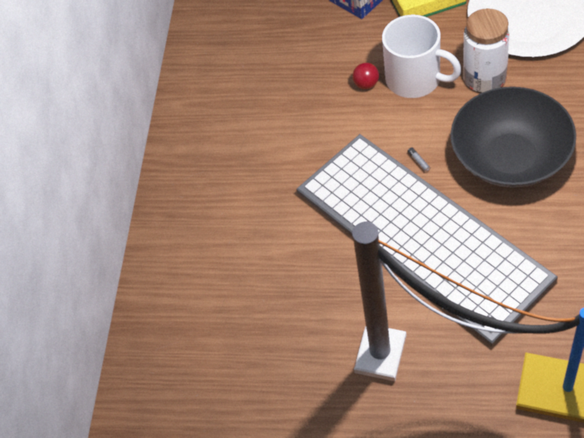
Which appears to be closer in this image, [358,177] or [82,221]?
[82,221]

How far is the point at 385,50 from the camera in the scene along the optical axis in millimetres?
1469

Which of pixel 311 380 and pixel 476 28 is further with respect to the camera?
pixel 476 28

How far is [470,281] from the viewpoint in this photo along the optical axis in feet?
4.33

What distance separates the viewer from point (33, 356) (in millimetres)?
1119

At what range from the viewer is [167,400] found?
4.268ft

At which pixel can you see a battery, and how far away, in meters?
(418, 159), 1.444 meters

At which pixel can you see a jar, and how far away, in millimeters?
(485, 50), 1424 millimeters

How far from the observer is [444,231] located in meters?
1.36

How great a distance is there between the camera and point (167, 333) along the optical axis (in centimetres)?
135.4

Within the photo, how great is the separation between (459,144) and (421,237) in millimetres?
155

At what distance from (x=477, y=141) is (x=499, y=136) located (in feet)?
0.12

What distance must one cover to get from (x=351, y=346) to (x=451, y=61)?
44.5 cm

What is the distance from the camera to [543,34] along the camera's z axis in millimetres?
1549

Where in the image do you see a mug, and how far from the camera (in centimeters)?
(415,68), 146.5 centimeters

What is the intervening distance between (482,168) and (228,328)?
16.58 inches

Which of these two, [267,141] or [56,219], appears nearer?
[56,219]

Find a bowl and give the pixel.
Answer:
[513, 136]

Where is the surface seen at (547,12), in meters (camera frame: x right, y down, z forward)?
(0.396, -0.320, 1.572)

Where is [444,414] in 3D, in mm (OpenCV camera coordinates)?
(188, 240, 1243)

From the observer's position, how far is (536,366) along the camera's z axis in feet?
4.09
